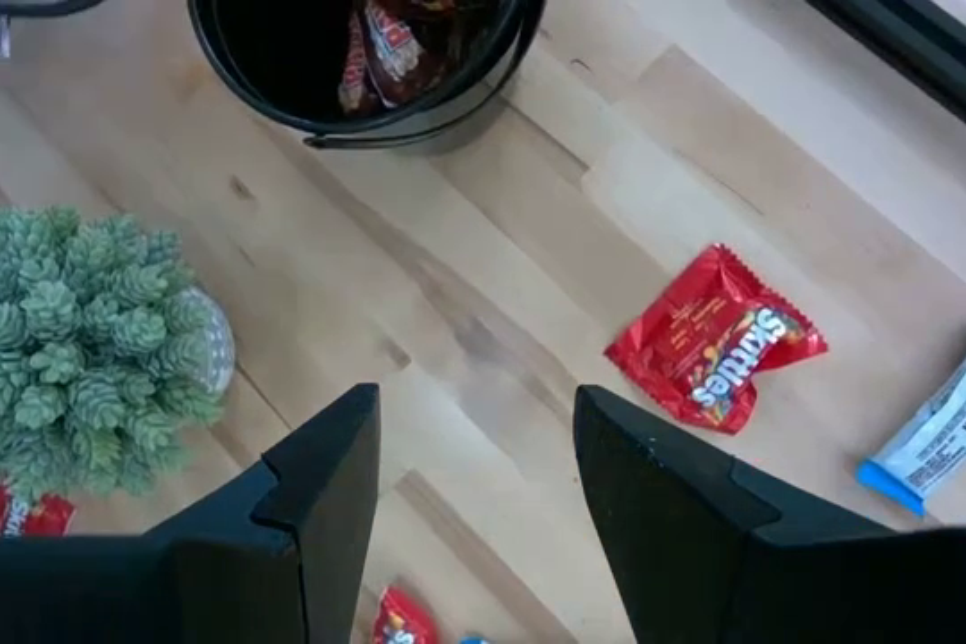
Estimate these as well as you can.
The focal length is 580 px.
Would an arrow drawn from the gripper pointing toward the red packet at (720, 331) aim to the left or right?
right
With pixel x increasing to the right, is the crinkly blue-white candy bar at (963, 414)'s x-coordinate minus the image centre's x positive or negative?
positive
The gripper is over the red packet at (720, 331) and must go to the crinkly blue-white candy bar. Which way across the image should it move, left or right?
right
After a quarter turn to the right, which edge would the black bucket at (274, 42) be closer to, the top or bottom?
top
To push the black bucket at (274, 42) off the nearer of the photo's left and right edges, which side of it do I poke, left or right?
right
